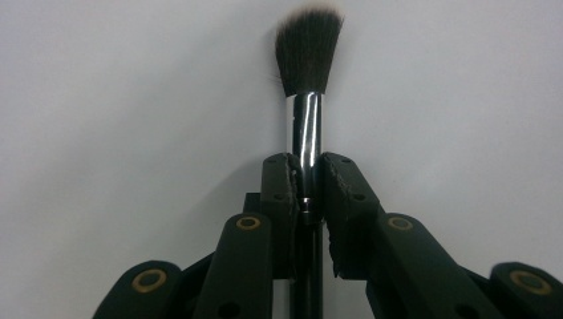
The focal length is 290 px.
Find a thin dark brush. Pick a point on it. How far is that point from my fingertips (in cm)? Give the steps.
Where the fingertips would meet: at (306, 178), depth: about 11.4 cm
Thin dark brush: at (310, 29), depth: about 9.3 cm
Forward = object depth - fingertip depth = 9.3 - 11.4 = -2.1 cm
Right of the fingertips: about 0.0 cm
Down from the fingertips: about -4.9 cm
Total distance = sqrt(forward^2 + right^2 + down^2) = sqrt((-2.1)^2 + 0.0^2 + (-4.9)^2) = 5.3 cm
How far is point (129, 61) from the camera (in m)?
0.122
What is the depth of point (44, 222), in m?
0.119
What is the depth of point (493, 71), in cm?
11.3
